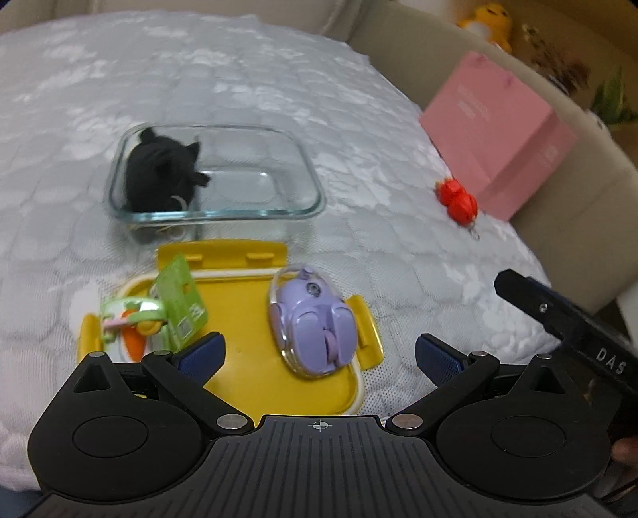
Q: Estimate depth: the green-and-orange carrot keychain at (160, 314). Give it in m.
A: 0.145
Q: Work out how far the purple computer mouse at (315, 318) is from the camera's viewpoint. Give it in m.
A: 0.208
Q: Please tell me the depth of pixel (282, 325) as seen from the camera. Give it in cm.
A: 20.7
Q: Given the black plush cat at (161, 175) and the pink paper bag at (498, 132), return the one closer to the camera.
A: black plush cat
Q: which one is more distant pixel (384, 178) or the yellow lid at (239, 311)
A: pixel (384, 178)
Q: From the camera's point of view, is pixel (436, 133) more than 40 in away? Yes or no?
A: No.
